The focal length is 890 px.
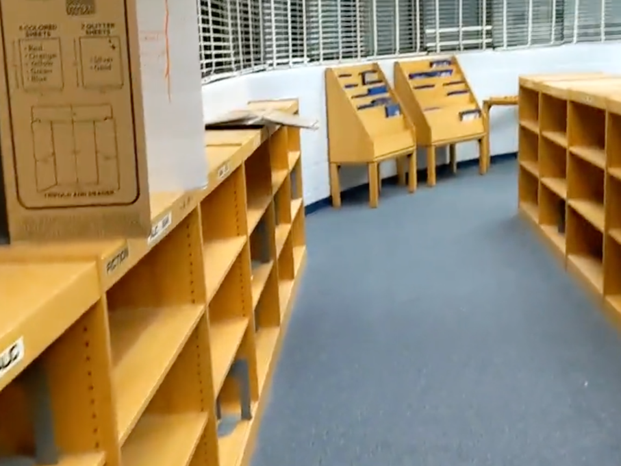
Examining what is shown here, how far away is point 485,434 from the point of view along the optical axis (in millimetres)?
2862

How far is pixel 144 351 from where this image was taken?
74.7 inches

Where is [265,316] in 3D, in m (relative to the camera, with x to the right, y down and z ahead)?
(-0.19, 0.35, 3.77)

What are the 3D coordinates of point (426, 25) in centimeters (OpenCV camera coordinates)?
(107, -190, 820)

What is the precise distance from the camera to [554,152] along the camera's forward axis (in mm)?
5422

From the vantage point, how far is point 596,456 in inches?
106

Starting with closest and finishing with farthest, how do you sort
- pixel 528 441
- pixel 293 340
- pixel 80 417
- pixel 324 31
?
pixel 80 417 < pixel 528 441 < pixel 293 340 < pixel 324 31

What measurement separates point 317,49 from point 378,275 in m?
2.68

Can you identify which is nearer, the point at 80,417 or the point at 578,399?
the point at 80,417

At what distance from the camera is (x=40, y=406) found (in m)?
1.34

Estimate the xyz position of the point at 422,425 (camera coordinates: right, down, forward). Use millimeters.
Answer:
(368, 636, 2944)

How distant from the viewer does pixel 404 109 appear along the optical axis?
7448 mm

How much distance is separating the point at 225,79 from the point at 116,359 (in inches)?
115

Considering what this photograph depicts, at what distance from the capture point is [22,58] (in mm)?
1445

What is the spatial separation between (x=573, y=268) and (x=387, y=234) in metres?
1.47

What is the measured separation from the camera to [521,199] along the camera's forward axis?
6.08 meters

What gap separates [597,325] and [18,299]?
10.3 feet

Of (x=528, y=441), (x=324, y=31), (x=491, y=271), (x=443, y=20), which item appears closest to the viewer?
(x=528, y=441)

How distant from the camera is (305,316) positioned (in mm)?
4152

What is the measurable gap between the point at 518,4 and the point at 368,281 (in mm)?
5054

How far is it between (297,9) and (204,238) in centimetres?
383

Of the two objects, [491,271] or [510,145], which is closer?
[491,271]
